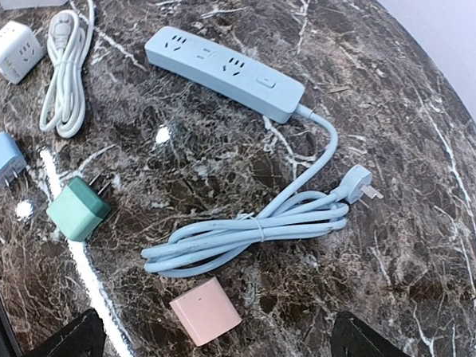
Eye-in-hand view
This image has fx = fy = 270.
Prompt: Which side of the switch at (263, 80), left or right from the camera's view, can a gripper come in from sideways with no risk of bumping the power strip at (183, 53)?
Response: right

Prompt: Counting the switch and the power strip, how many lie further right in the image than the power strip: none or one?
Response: one

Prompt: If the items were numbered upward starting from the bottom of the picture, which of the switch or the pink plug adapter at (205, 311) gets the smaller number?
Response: the pink plug adapter

